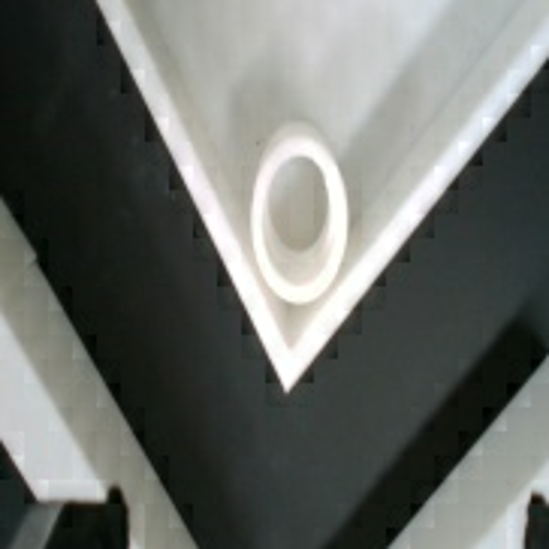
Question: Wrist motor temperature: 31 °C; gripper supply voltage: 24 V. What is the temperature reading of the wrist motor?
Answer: The wrist motor temperature is 31 °C.

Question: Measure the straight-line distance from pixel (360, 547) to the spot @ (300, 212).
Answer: 92 millimeters

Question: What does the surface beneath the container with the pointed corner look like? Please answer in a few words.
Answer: A dark, plain surface

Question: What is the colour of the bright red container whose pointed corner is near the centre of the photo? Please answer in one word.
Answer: White

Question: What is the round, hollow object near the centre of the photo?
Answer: It is a ring or short tube with an open middle.

